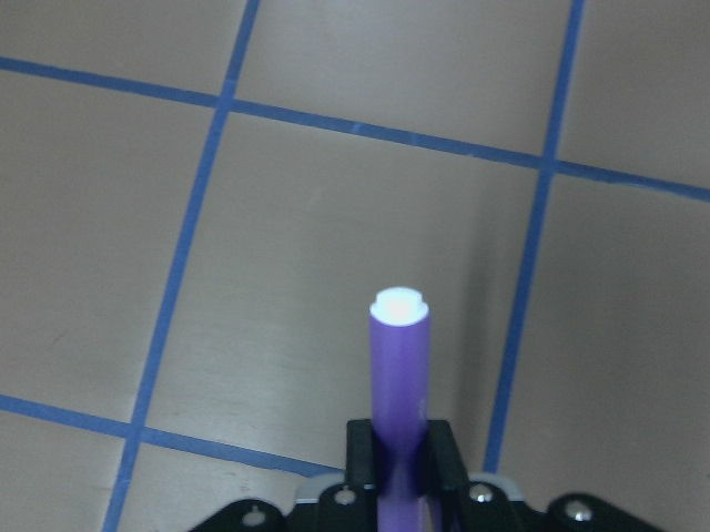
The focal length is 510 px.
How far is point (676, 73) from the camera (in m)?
0.436
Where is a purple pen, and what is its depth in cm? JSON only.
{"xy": [397, 310], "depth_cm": 13.4}
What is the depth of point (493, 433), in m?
0.376
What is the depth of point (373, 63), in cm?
43.5
